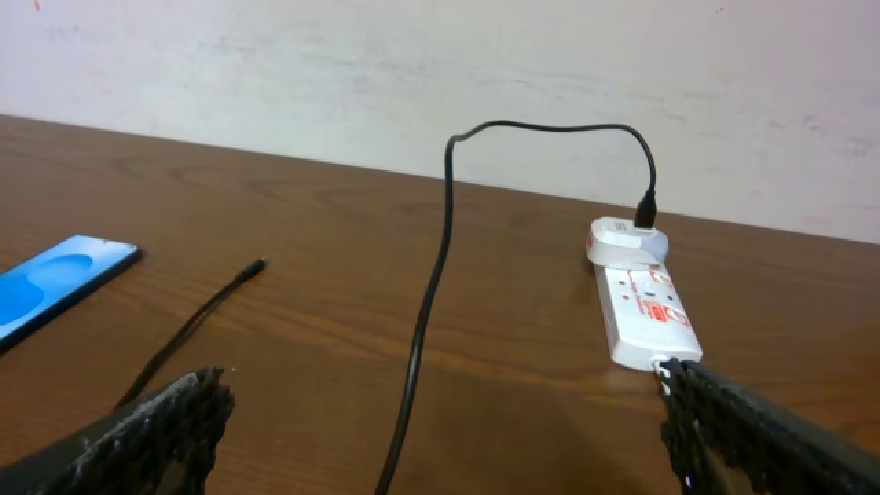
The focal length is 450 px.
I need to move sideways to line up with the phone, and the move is 31.3 cm left.
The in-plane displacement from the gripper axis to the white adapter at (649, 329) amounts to 16.2 cm right and 12.9 cm down.
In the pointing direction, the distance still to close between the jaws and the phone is 23.3 cm.
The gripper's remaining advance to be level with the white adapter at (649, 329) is 21.3 cm.
